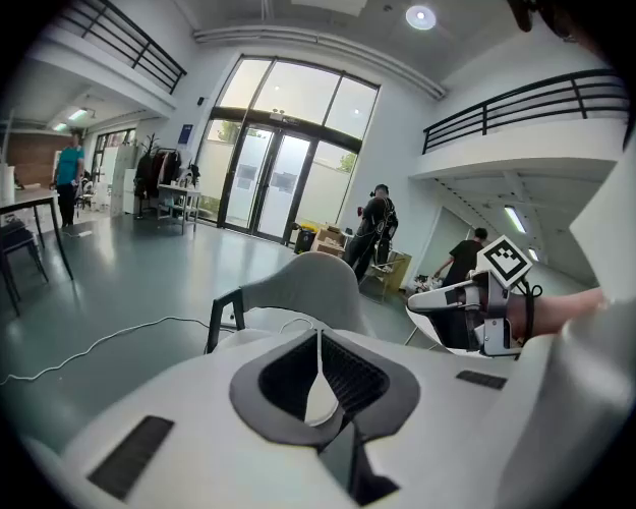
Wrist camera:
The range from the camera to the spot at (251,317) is 1.1 metres.
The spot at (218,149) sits 2.7 metres from the camera.
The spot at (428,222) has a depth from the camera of 3.2 metres.
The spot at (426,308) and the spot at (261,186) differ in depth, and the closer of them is the spot at (426,308).
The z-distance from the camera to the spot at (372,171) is 2.8 metres.
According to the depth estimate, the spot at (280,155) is 2.9 metres from the camera.
